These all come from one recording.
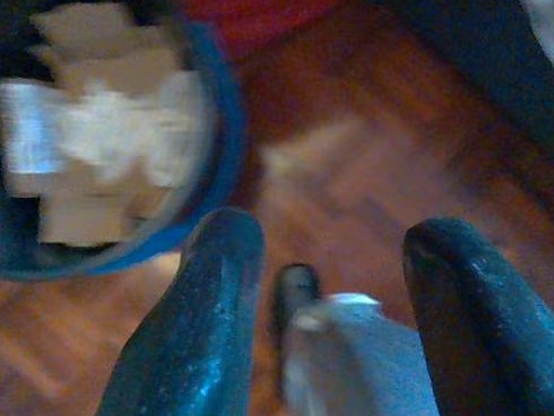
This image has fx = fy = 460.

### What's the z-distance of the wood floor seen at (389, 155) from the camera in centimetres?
Around 65.0 cm

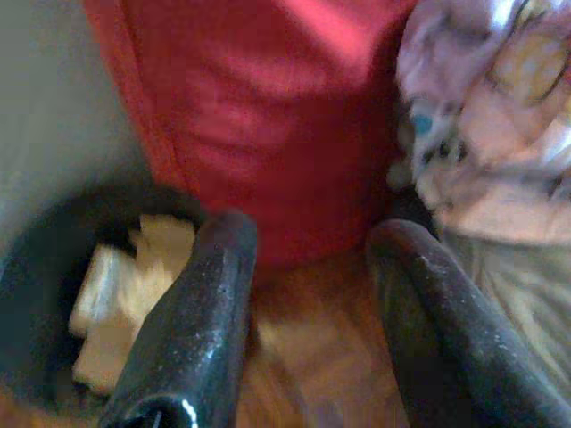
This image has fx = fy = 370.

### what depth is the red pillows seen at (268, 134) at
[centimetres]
Around 40.2 cm

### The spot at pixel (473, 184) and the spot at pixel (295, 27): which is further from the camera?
The spot at pixel (473, 184)

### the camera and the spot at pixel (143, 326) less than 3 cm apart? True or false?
False

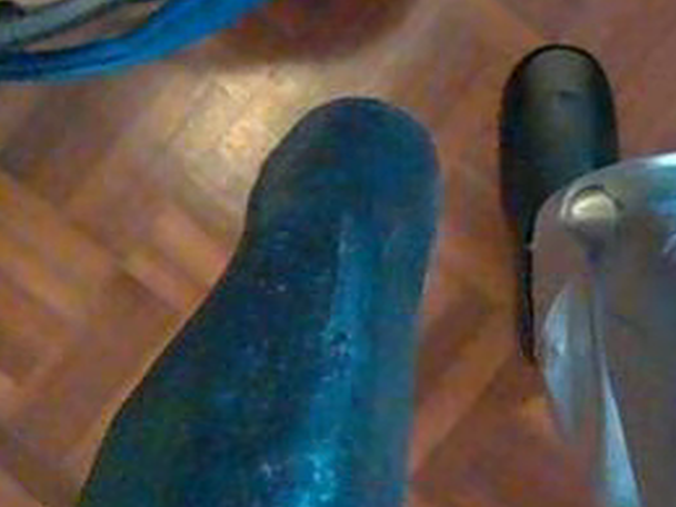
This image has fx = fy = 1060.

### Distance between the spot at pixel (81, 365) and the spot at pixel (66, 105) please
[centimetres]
Around 16.1 cm

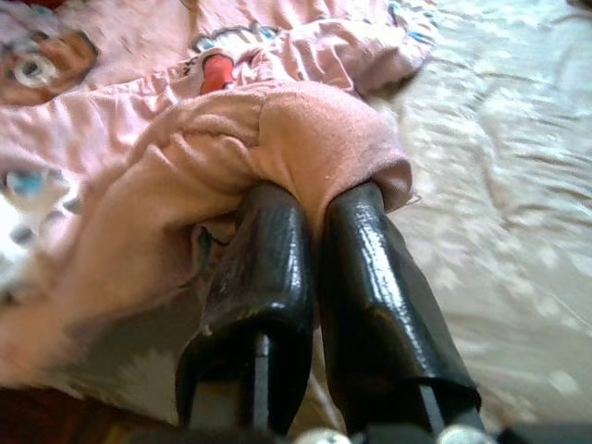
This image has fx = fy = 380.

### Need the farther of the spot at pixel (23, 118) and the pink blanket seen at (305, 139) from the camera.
The spot at pixel (23, 118)

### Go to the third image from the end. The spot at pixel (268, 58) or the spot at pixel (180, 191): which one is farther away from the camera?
The spot at pixel (180, 191)

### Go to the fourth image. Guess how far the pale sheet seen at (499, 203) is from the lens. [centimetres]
Around 46.6 cm

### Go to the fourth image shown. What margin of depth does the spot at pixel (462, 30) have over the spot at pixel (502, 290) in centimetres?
Around 33.9 cm

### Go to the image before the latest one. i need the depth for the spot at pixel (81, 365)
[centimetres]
Around 69.3 cm

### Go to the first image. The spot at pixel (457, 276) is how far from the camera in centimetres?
Around 7.4 cm

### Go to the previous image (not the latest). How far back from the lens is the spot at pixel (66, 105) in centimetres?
Around 66.9 cm

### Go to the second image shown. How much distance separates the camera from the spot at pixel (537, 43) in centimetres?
Around 31.3 cm

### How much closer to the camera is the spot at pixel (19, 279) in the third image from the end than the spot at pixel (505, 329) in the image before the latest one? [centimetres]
18.3 cm

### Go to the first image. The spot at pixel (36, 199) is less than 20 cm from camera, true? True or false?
False

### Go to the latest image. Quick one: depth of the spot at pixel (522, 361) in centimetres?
Around 34.8 cm

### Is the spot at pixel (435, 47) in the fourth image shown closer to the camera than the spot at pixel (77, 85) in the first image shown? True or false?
False

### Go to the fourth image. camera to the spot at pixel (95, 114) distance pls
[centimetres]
Around 46.8 cm

